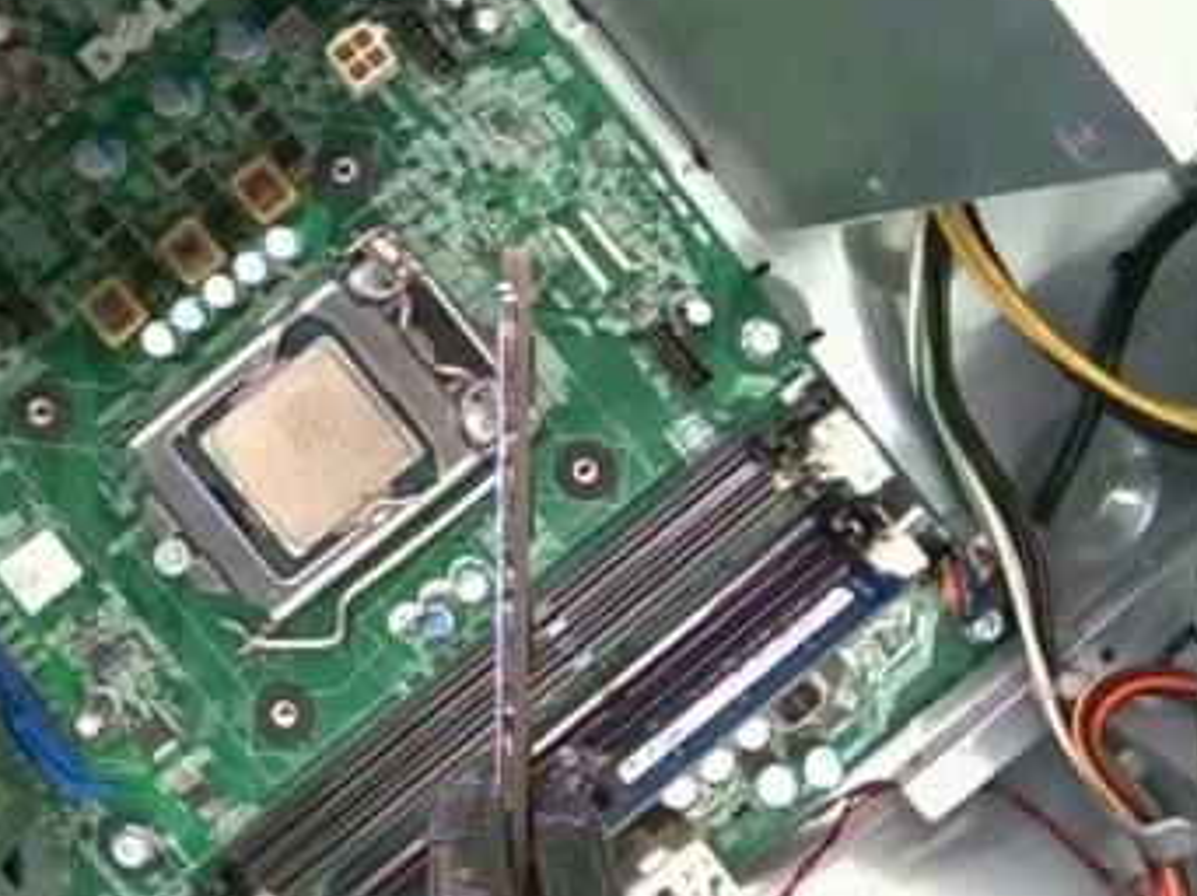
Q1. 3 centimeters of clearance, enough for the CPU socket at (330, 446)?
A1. no

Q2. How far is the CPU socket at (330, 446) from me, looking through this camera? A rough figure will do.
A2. about 26 centimeters

